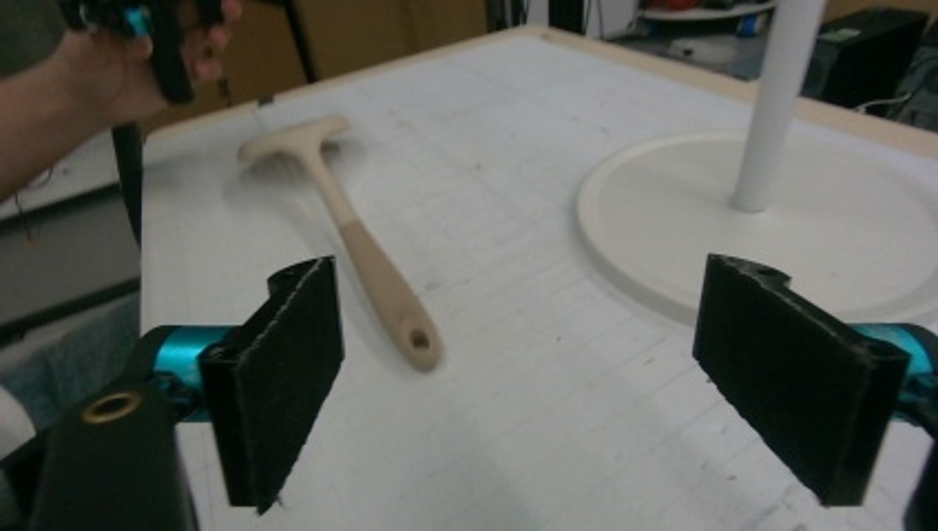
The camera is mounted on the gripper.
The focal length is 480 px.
Query: Give your best guess for how wide the wooden handle seen at <394, 304> is. In millimetres, please.
Result: Maybe 22mm.
